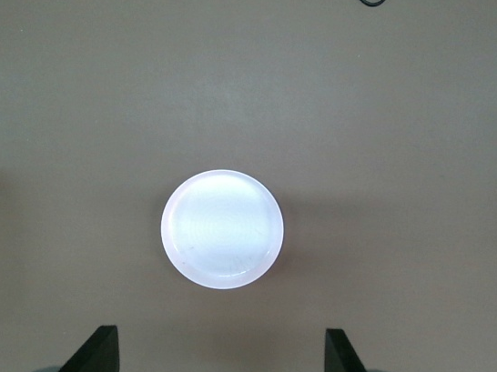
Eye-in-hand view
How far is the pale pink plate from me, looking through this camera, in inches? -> 21.4 in
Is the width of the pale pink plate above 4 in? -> yes
